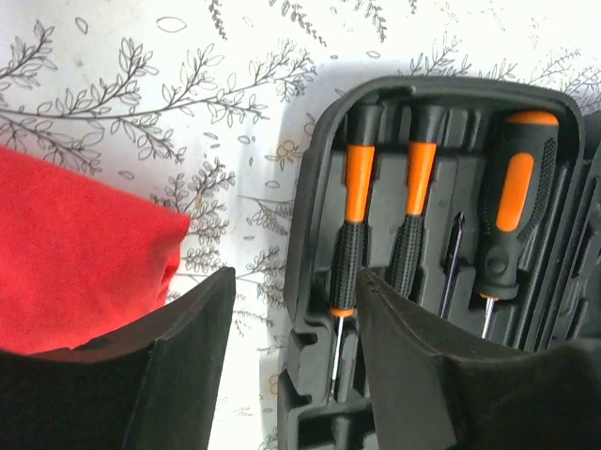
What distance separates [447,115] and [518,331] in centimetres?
13.2

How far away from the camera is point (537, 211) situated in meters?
0.18

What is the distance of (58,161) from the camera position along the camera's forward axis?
0.449ft

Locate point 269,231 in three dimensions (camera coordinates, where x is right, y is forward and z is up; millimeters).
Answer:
(-16, 173, -1)

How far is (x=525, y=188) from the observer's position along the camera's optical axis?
0.566 ft

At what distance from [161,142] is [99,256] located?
0.05 m

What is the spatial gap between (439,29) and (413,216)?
0.09m

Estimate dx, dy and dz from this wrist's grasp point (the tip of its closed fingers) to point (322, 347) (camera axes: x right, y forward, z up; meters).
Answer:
(0.013, 0.015, -0.034)

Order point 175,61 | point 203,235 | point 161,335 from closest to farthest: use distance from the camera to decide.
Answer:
point 161,335, point 175,61, point 203,235

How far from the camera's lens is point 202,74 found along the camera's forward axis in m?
0.14

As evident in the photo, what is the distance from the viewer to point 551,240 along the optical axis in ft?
0.64

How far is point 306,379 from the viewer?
0.541ft

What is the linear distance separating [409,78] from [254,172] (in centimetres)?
7.5

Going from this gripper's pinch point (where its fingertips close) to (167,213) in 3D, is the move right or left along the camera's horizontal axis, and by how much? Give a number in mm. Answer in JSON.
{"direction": "left", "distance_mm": 48}

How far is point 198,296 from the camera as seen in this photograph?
4.32 inches

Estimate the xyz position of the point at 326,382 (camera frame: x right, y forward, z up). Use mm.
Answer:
(11, 176, -74)

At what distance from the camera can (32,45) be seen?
125 millimetres

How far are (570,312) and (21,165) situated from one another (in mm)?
301

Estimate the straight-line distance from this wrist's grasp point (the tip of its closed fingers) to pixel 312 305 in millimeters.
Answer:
19

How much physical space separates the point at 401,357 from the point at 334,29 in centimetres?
13.7

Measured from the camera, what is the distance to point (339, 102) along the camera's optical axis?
13.5 cm

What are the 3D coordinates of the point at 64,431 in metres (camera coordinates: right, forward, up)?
(-0.032, 0.048, -0.027)

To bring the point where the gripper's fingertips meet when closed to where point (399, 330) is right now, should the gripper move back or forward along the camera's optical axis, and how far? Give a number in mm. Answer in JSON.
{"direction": "back", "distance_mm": 64}

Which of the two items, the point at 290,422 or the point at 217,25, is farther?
the point at 290,422

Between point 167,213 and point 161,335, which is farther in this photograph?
point 167,213

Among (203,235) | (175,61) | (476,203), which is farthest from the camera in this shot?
(476,203)

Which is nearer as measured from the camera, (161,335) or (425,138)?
(161,335)
